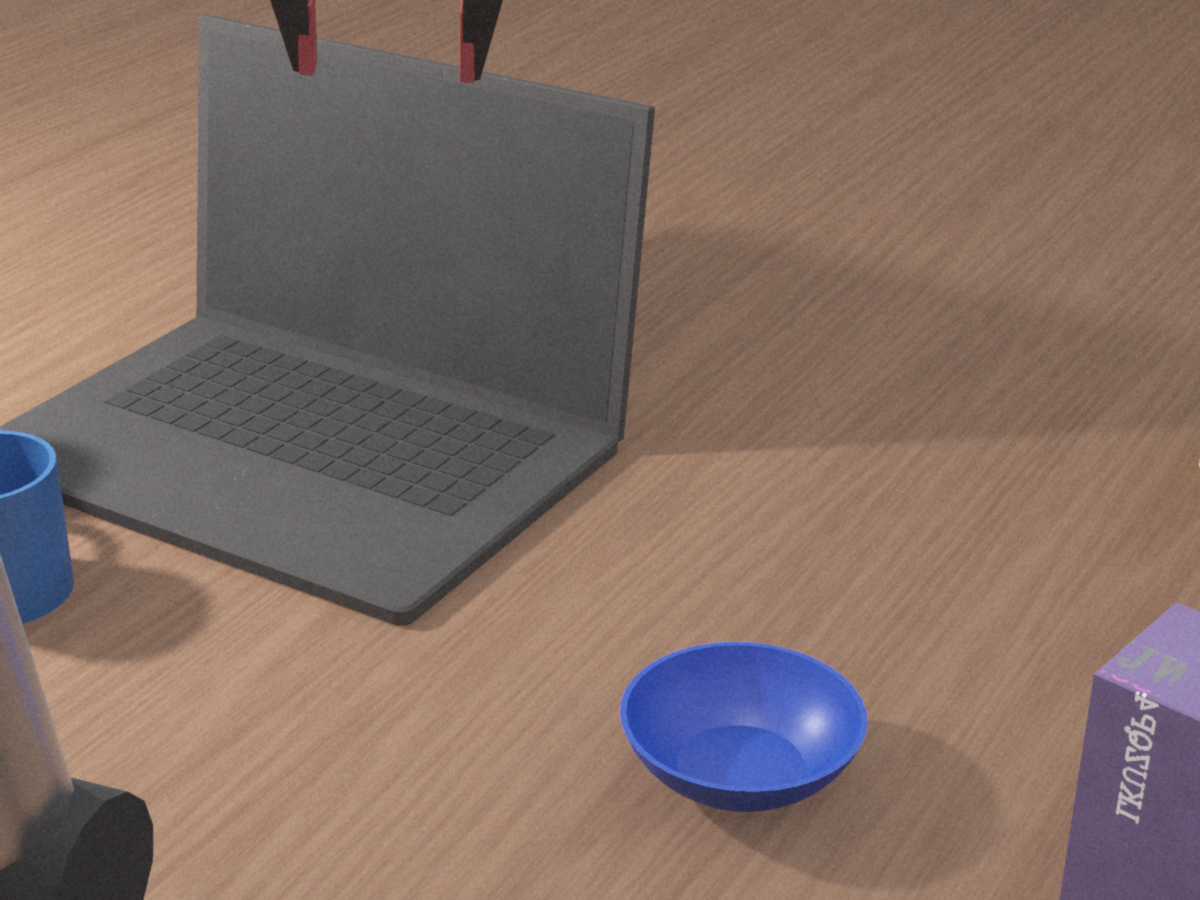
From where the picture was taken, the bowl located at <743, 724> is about 985 mm away.
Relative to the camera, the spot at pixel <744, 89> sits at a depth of 1809 mm.
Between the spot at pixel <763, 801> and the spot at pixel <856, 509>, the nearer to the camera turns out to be the spot at pixel <763, 801>.
